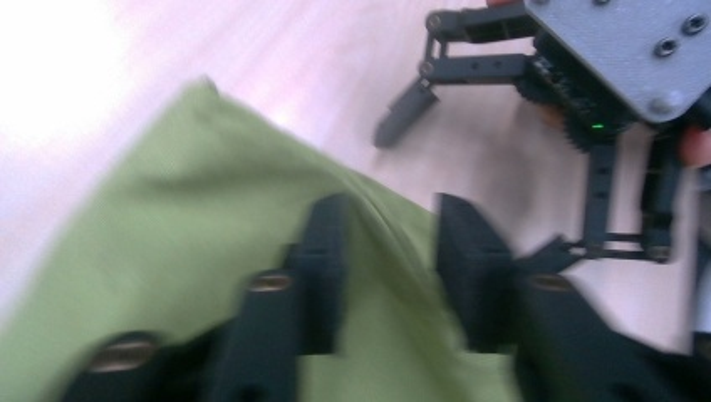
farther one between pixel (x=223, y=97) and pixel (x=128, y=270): pixel (x=223, y=97)
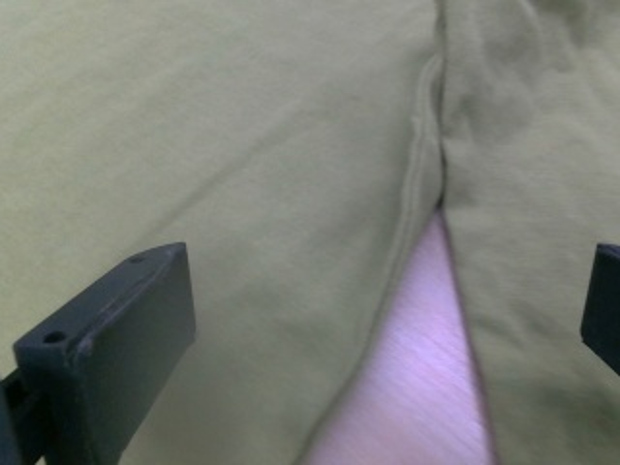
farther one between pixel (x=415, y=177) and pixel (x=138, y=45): pixel (x=138, y=45)
